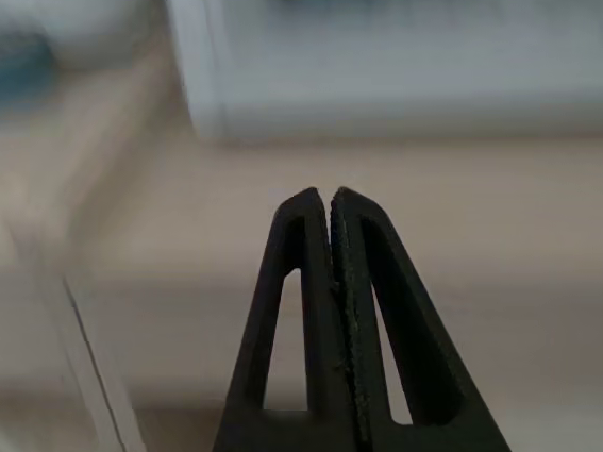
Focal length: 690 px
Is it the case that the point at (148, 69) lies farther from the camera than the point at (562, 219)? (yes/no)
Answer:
Yes.
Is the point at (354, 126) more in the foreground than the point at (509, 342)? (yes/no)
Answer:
No.
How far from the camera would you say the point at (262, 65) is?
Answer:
17.0 inches.
